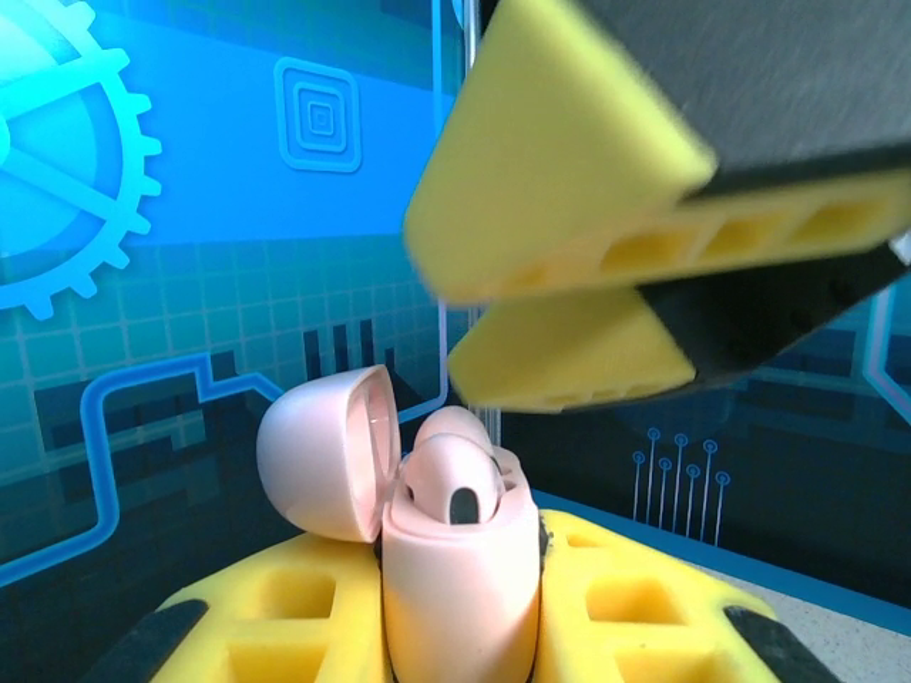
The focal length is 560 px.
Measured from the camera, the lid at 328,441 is 69 mm away.
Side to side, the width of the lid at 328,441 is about 21 mm.
